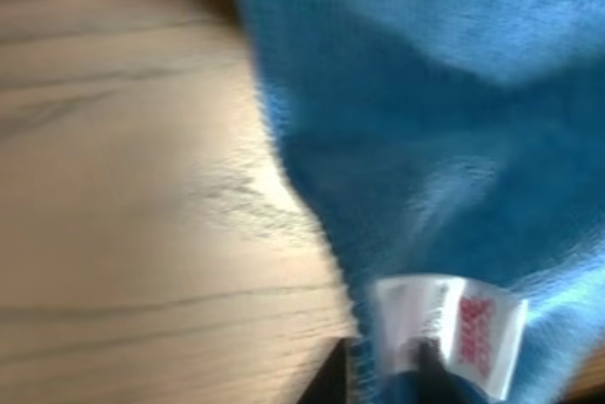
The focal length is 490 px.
### Along the tool's pointing axis, how far past the tip is the cloth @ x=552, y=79 (mm)? A rough figure will do. Format: JSON
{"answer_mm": 63}

### Left/right offset of the cloth with respect to the end effector (mm)? A rough figure will do. Format: JSON Positive means left.
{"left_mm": -49}

### Is the white tag to the gripper's left or to its right? Format: JSON
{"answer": "right"}

### How far up or down in the gripper frame must the TCP shift to be aligned with the white tag (mm)? A rough figure will do. Format: JSON Use signs: + is up.
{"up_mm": 4}

